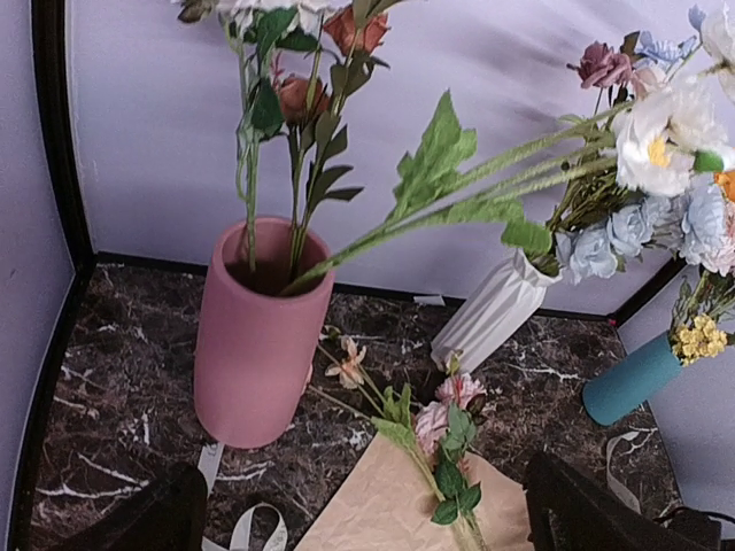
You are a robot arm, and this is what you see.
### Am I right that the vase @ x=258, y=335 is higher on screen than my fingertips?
yes

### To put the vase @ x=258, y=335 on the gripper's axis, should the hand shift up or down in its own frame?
down

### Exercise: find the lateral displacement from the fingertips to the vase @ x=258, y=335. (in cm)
left: 7.1

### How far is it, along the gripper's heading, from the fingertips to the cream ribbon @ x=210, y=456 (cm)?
22.2

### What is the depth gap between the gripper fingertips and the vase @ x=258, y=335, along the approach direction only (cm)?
16.1

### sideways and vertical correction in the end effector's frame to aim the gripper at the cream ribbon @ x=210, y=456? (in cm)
left: 17.5; down: 26.9

